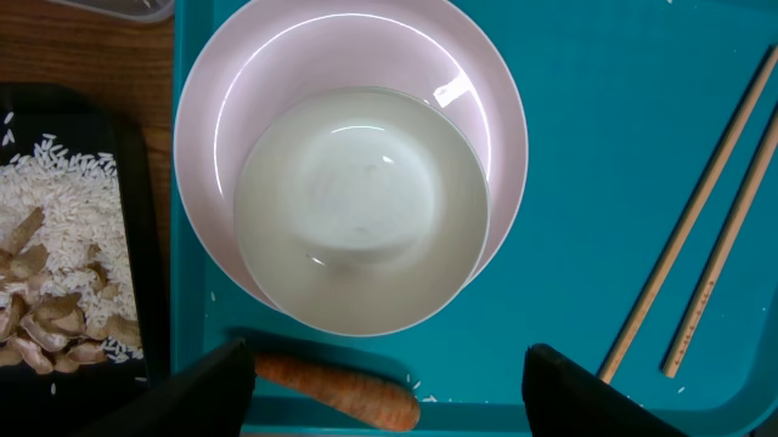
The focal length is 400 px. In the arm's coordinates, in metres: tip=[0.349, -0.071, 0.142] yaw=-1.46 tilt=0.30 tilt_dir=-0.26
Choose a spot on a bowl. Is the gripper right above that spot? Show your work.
Bowl: pixel (360, 202)
Spot straight below the gripper: (361, 234)
Gap right in the image ≈ -0.001 m
Gap up in the image ≈ 0.019 m
Image right, in the arm's axes = (cos(yaw), sin(yaw)) = (cos(-1.46), sin(-1.46)) = (0.111, -0.994)
Image up, in the arm's axes = (-sin(yaw), cos(yaw)) = (0.994, 0.111)
Move = gap right * image right + gap up * image up = -0.001 * (0.111, -0.994) + 0.019 * (0.994, 0.111) = (0.019, 0.003) m
New position = tip + move = (0.349, -0.071) + (0.019, 0.003) = (0.368, -0.068) m
Length of the move = sqrt(0.019^2 + 0.003^2) = 0.019 m
Lined up (within 0.02 m)? 0.019 < 0.02, so yes
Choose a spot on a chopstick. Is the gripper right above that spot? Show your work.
Chopstick: pixel (711, 175)
Spot straight below the gripper: (361, 234)
Gap right in the image ≈ 0.227 m
Gap up in the image ≈ 0.036 m
Image right, in the arm's axes = (cos(yaw), sin(yaw)) = (cos(-1.46), sin(-1.46)) = (0.111, -0.994)
Image up, in the arm's axes = (-sin(yaw), cos(yaw)) = (0.994, 0.111)
Move = gap right * image right + gap up * image up = 0.227 * (0.111, -0.994) + 0.036 * (0.994, 0.111) = (0.061, -0.222) m
New position = tip + move = (0.349, -0.071) + (0.061, -0.222) = (0.410, -0.293) m
Length of the move = sqrt(0.061^2 + (-0.222)^2) = 0.230 m
Lined up (within 0.02 m)? 0.230 >= 0.02, so no
